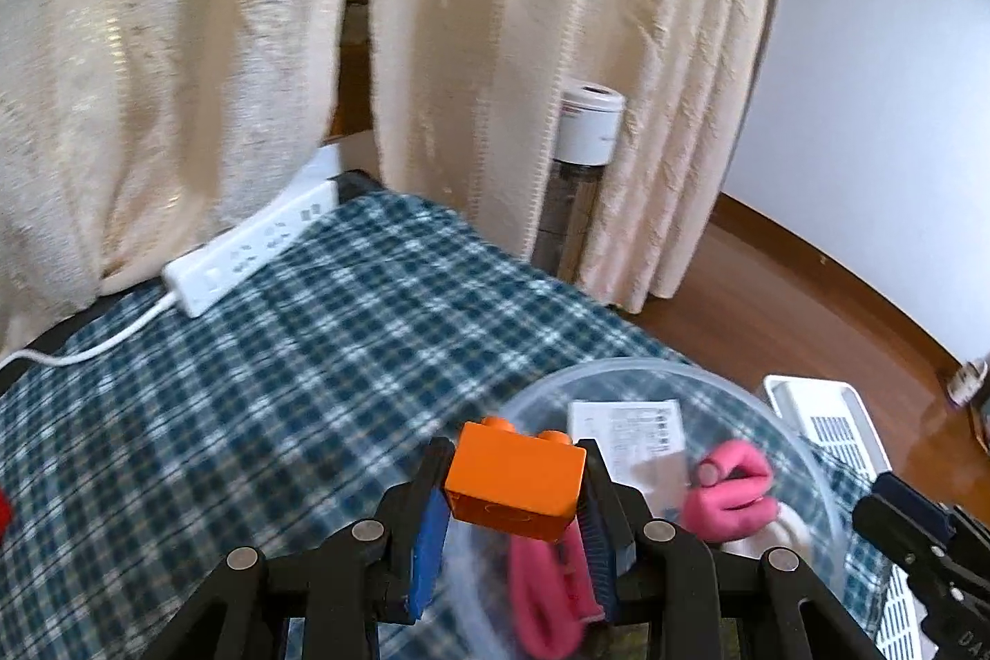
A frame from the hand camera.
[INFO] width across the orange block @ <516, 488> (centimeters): 3.2
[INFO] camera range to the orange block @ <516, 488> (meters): 0.095
